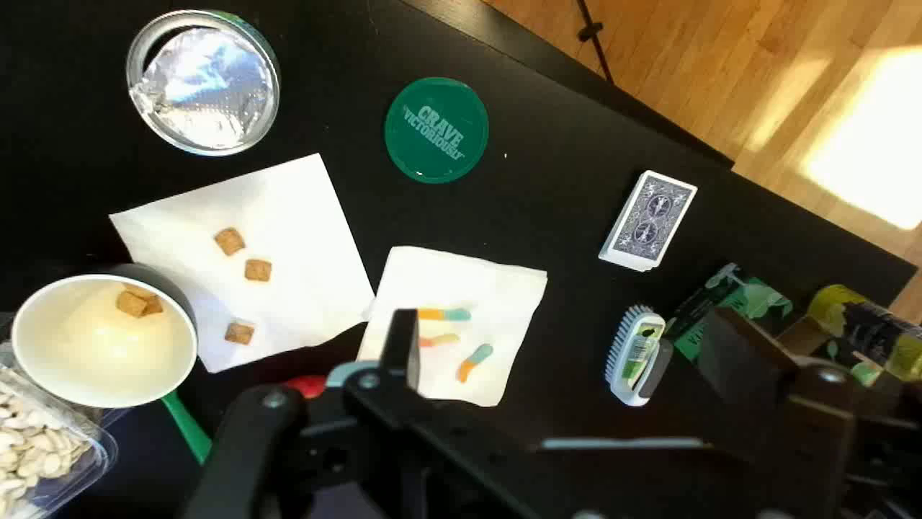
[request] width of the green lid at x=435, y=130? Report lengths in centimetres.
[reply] 8.8 cm.
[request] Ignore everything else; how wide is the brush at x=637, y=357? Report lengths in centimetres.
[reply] 6.1 cm.
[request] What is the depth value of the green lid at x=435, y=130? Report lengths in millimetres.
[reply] 436 mm.
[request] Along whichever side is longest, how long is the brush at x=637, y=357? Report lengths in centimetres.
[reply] 10.3 cm.
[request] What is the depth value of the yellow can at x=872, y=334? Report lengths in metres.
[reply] 0.545 m.
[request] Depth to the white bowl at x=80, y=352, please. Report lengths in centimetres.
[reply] 40.9 cm.
